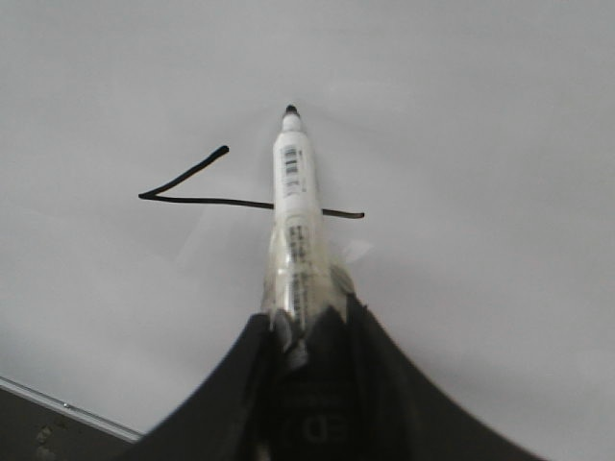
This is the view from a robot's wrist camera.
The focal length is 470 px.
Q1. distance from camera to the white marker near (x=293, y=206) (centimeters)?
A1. 14.0

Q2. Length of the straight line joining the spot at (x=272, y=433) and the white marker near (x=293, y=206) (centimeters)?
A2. 7.8

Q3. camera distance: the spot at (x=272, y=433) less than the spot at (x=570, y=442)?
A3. Yep.

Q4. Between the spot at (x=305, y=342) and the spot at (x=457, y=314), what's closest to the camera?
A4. spot at (x=305, y=342)

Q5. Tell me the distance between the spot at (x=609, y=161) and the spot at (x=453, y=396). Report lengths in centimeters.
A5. 13.6

